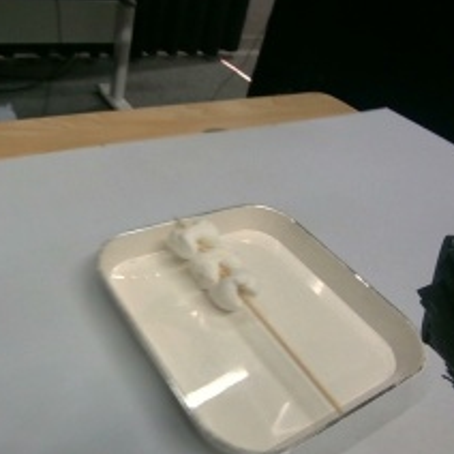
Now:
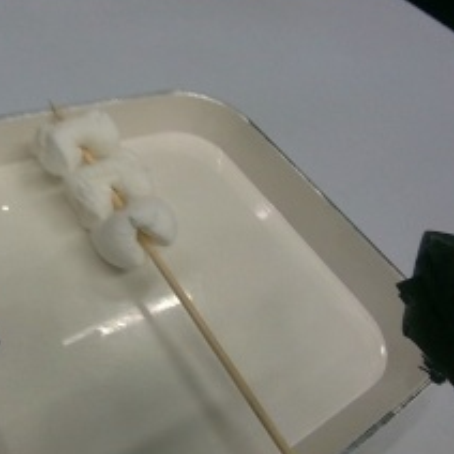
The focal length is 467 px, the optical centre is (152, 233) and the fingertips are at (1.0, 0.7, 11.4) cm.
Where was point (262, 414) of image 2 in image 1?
[319, 387]
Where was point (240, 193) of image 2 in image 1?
[291, 266]
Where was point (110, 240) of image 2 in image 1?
[222, 294]
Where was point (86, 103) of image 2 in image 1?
[195, 216]
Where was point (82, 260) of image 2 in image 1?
[203, 306]
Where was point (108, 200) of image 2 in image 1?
[217, 271]
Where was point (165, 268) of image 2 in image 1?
[256, 309]
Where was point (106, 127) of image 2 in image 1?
[211, 229]
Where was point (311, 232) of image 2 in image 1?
[341, 289]
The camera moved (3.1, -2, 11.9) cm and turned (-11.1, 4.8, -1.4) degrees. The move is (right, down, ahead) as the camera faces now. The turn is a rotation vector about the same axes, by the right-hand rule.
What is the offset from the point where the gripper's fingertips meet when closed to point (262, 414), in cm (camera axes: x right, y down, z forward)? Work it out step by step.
Match in image 1: (319, 387)
Lens distortion: small
Without the rotation = (319, 387) rotated by (11.1, -4.8, 1.4) degrees = (267, 292)
Parallax in y = 292 - 414 = -122 px
Pixels from centre = 292 - 233 = 59 px
Depth = (focal length * move down - pixels from centre * move ahead) / parallax = (467 * (-2) - 59 * 11.9) / (-122) = (-934 - 702.1) / (-122) = -1636.1 / (-122) = 13.4 cm
Right of the camera = (x - centre x) * depth / focal length = (262 - 152) * 13.4 / 467 = 3.2 cm
Down from the camera = (y - centre y) * depth / focal length = (414 - 233) * 13.4 / 467 = 5.2 cm
From the fingertips = (right, down, depth) - fingertips = (3.2, 5.2, 13.4) - (1.0, 0.7, 11.4) = (2.2, 4.5, 2.0) cm
Between the fingers? no
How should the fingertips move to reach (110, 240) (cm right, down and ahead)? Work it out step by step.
Match in image 1: (222, 294)
Lens distortion: small
Without the rotation = (222, 294) rotated by (11.1, -4.8, 1.4) degrees = (182, 204)
Parallax in x = 182 - 110 = 72 px
Pixels from centre = 182 - 152 = 30 px
Depth = (focal length * move right - pixels from centre * move ahead) / parallax = (467 * 3.1 - 30 * 11.9) / 72 = (1447.7 - 357) / 72 = 1090.7 / 72 = 15.1 cm
Right of the camera = (x - centre x) * depth / focal length = (110 - 152) * 15.1 / 467 = -1.4 cm
Down from the camera = (y - centre y) * depth / focal length = (240 - 233) * 15.1 / 467 = 0.2 cm
From the fingertips = (right, down, depth) - fingertips = (-1.4, 0.2, 15.1) - (1.0, 0.7, 11.4) = (-2.4, -0.5, 3.7) cm
Between the fingers? no
